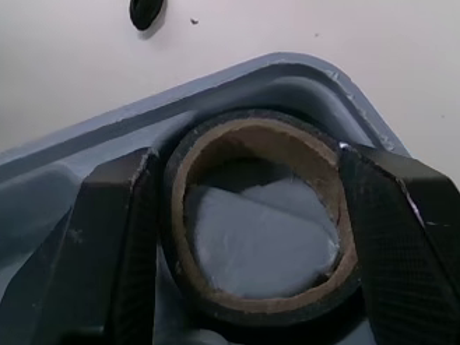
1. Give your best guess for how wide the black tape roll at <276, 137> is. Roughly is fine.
Around 4 centimetres.
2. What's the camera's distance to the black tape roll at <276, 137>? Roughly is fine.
Around 11 centimetres.
